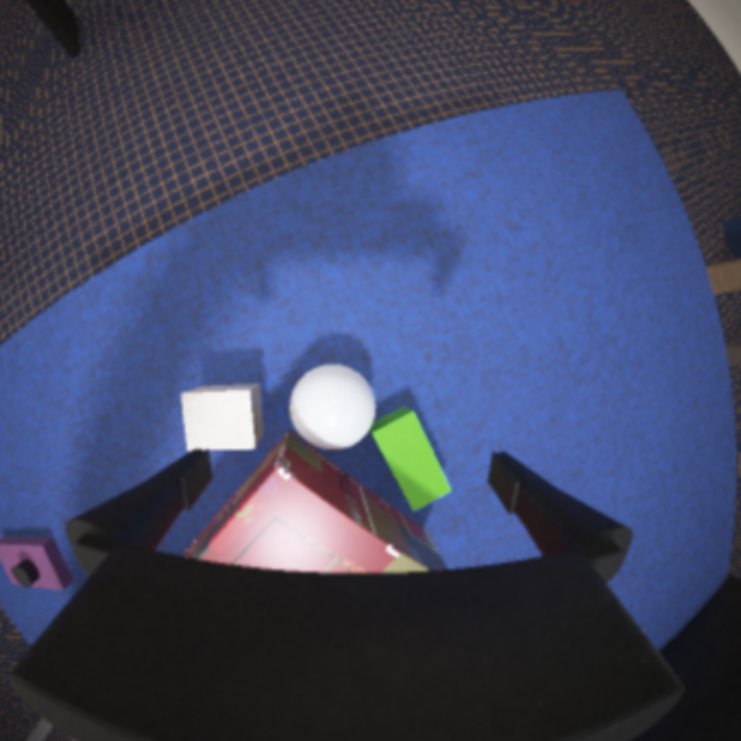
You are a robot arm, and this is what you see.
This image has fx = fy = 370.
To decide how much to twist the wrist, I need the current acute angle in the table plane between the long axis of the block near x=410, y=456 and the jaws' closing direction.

62°

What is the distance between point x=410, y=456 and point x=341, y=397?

8 centimetres

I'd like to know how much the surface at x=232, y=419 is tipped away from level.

0°

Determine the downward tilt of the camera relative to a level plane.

81°

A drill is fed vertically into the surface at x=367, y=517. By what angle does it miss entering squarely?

89°

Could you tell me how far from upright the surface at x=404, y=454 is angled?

90°

